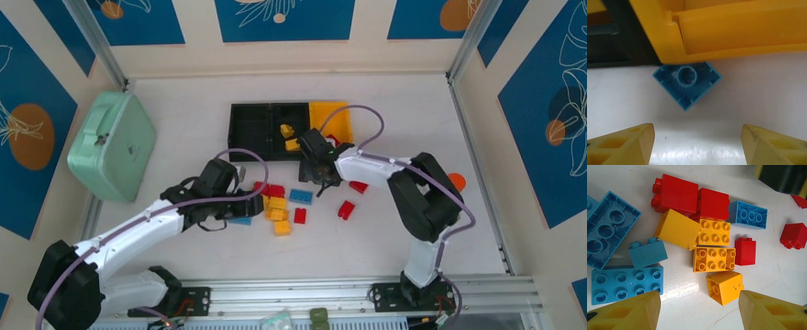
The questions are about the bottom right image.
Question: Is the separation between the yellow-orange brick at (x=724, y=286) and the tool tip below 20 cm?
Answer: yes

